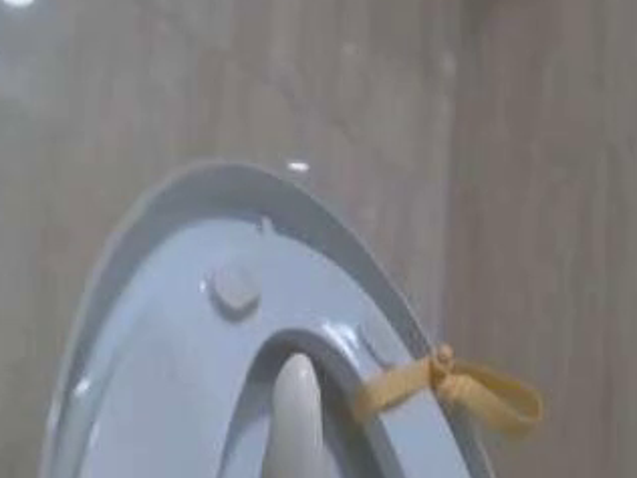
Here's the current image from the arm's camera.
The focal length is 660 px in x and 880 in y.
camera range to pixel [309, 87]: 88.9 centimetres.
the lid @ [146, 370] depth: 36.2 centimetres.
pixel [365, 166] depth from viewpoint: 94.6 centimetres.
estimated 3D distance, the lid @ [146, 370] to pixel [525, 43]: 81.7 centimetres.
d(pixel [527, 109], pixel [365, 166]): 24.7 centimetres.
